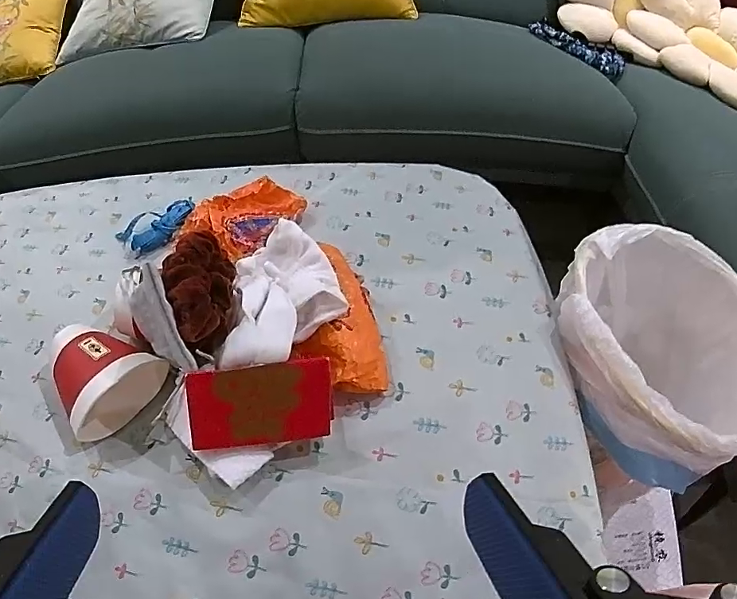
Tell me: pixel (595, 383) or pixel (171, 118), which is nearer the camera?
pixel (595, 383)
the depth at pixel (236, 297) in cm? Digits only.
32.5
Pixel (83, 179) — depth in cm? Digits only.
88.7
